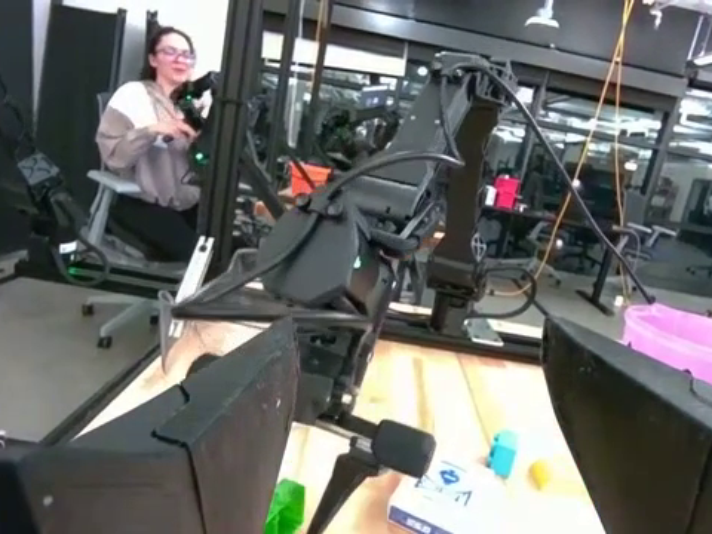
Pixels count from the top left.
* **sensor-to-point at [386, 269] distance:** 0.355 m.
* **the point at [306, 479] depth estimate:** 0.405 m.
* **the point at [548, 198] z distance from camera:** 4.215 m.
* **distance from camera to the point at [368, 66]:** 4.389 m.
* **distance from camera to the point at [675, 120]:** 4.515 m.
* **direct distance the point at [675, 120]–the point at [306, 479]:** 5.442 m.
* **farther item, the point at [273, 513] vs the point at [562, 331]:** The point at [273, 513].
